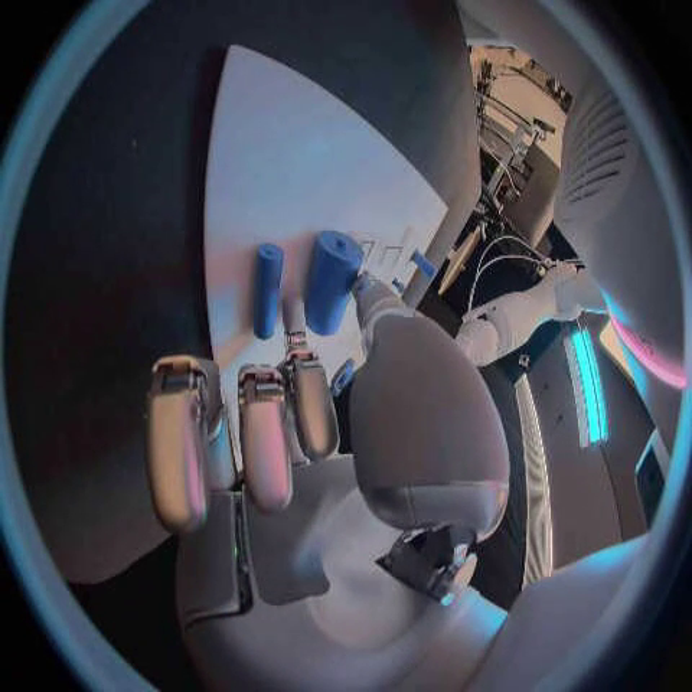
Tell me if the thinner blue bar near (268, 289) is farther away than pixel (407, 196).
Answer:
No.
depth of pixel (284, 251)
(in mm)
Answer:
Roughly 113 millimeters.
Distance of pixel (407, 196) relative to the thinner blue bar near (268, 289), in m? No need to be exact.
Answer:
Roughly 0.17 meters.
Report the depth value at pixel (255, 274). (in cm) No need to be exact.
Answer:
Roughly 11 centimeters.
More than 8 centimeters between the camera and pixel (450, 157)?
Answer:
Yes.
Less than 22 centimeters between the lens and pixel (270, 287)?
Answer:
Yes.
